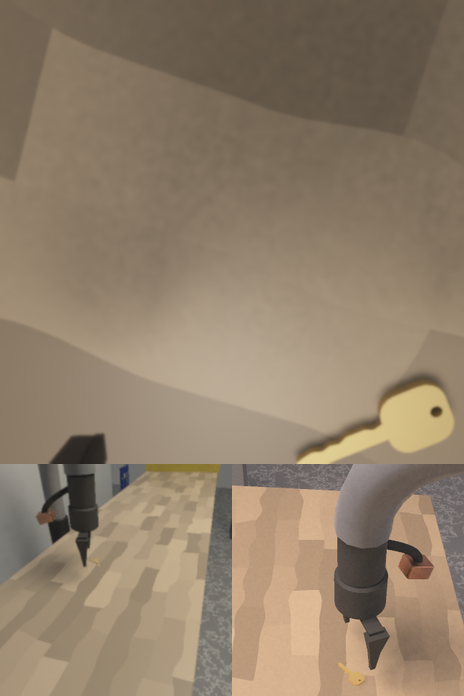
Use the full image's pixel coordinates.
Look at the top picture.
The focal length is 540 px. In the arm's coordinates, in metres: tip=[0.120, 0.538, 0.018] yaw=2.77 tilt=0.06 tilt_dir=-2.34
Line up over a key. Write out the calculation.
Key: at (395, 424)
Spot straight below the gripper: (292, 369)
Gap right in the picture ≈ 0.032 m
Gap up in the picture ≈ -0.018 m
Picture right, in the arm's axes = (cos(yaw), sin(yaw)) = (cos(2.77), sin(2.77)) = (-0.932, 0.363)
Picture up, in the arm's axes = (-sin(yaw), cos(yaw)) = (-0.363, -0.932)
Move = gap right × picture right + gap up × picture up = 0.032 × (-0.932, 0.363) + (-0.018) × (-0.363, -0.932) = (-0.023, 0.028) m
New position = tip + move = (0.120, 0.538) + (-0.023, 0.028) = (0.097, 0.566) m
Distance to move = √((-0.023)² + 0.028²) = 0.036 m
Already lined up (within 0.02 m)? 0.036 ≥ 0.02, so no
